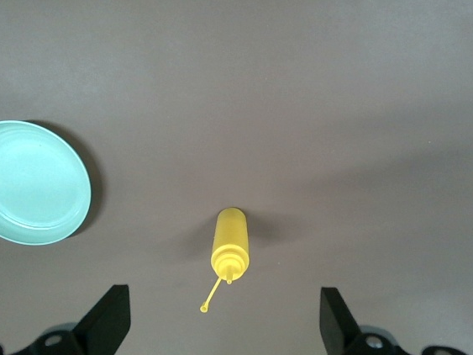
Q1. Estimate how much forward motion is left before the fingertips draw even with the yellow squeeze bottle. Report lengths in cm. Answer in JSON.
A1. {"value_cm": 24.6}

